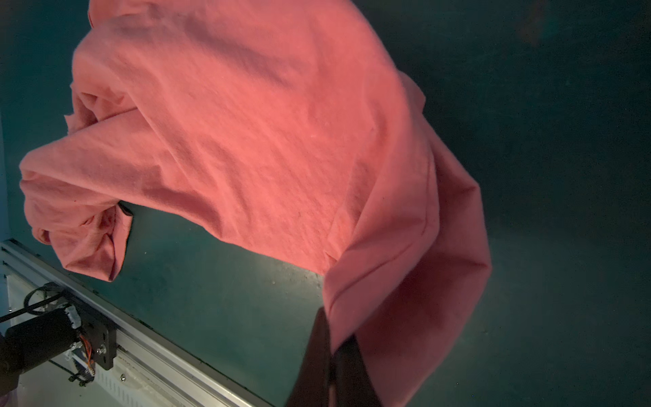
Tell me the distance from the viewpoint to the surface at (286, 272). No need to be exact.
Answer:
Somewhere near 0.21 m.
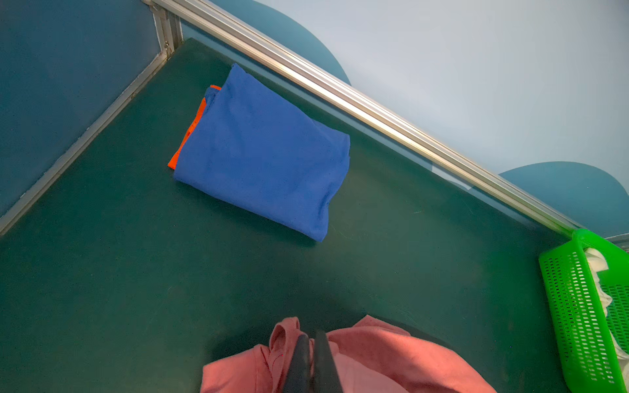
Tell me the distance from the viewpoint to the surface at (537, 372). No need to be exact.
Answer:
Somewhere near 0.44 m.
